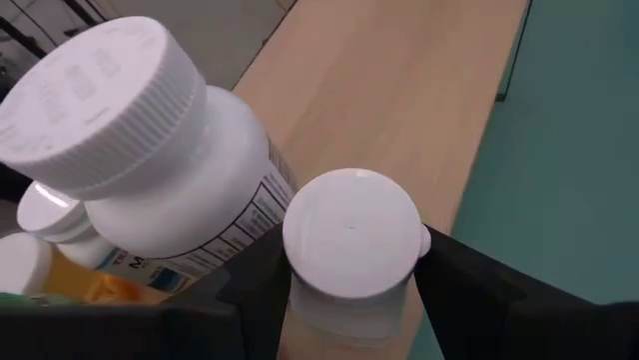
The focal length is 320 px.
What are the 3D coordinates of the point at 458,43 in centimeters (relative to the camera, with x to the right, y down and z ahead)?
(9.8, -10.0, 23.1)

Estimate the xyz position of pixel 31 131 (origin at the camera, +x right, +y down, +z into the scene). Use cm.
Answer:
(-7.0, -1.2, 7.7)

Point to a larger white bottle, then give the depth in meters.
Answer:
(149,150), 0.076 meters

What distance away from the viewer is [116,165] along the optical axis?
0.074 meters

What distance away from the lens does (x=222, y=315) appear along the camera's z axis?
5.3 centimetres

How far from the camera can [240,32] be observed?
217.9 centimetres

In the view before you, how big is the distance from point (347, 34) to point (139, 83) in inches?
8.96

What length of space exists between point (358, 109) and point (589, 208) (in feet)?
0.770

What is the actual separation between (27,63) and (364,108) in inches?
127.48

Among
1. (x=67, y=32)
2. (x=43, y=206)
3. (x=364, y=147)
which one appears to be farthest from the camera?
(x=67, y=32)

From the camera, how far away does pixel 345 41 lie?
0.265 metres

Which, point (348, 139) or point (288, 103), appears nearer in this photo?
point (348, 139)

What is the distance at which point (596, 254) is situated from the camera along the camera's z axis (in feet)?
0.876

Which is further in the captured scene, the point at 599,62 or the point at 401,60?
the point at 599,62

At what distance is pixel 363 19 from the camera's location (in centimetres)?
27.3

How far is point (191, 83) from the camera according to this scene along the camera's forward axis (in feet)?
0.282

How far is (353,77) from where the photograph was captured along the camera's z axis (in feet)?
0.790

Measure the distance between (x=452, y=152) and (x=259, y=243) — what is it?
0.141 meters
